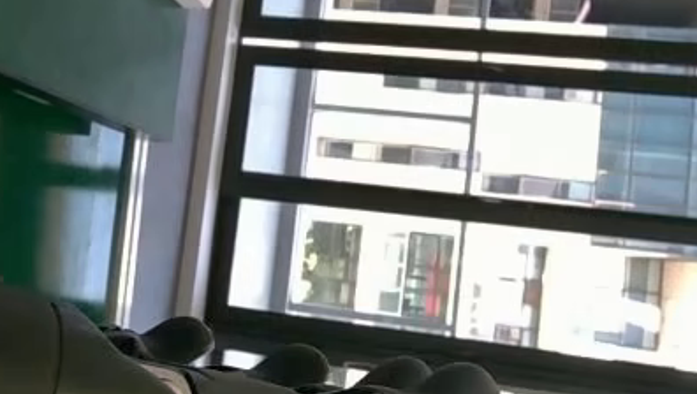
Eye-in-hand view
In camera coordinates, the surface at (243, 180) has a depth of 3.16 m.
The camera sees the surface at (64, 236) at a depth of 0.74 m.
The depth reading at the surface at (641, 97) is 2.91 m.
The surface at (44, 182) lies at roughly 0.69 m from the camera.
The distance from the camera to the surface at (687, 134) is 2.87 m.
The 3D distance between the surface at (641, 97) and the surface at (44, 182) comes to 2.64 m.
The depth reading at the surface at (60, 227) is 0.74 m.
